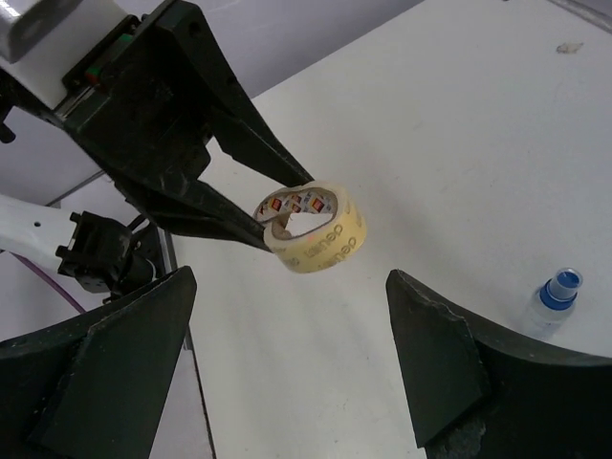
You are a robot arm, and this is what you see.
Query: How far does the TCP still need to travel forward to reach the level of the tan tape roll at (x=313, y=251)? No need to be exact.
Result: About 2 centimeters.
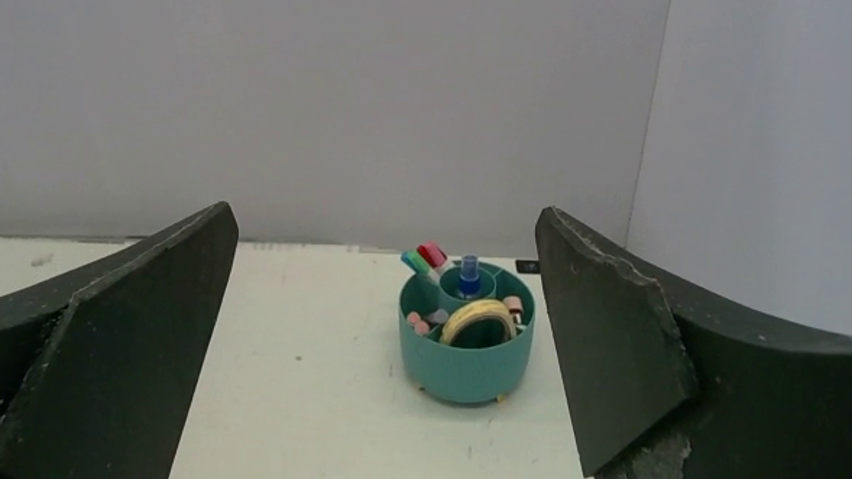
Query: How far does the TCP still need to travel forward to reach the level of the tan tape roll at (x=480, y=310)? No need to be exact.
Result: About 15 centimeters.
